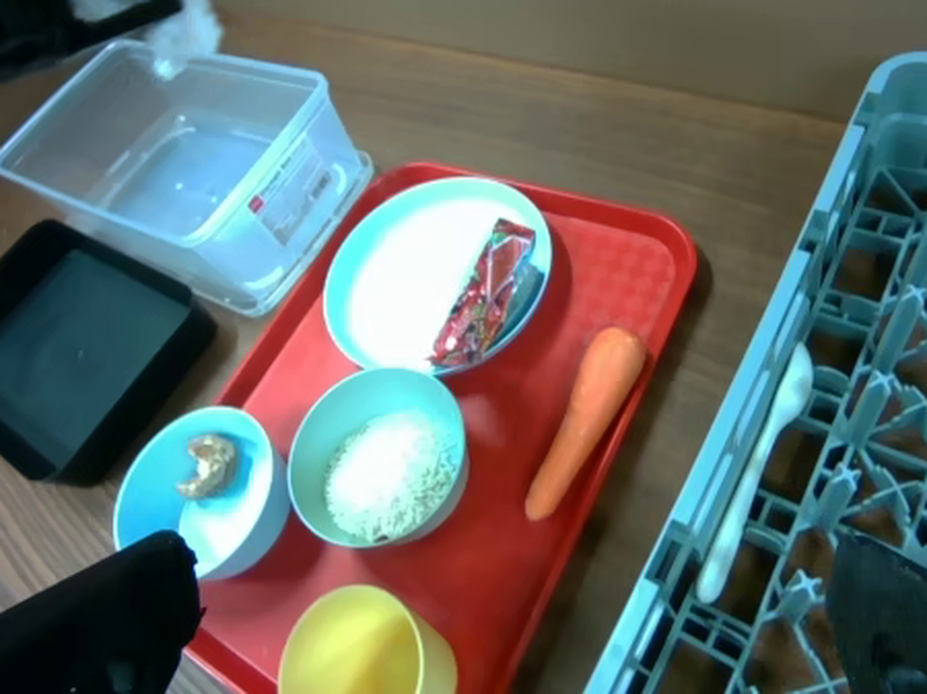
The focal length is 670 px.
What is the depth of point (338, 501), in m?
0.441
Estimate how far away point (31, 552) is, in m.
0.503
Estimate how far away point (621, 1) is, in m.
0.529
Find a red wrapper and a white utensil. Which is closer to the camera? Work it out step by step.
Red wrapper: pixel (478, 316), depth ~ 47.9 cm
White utensil: pixel (794, 386), depth ~ 37.4 cm
Compare the depths: 37.4 < 47.9
Answer: white utensil
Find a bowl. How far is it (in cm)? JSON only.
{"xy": [213, 530], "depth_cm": 46.5}
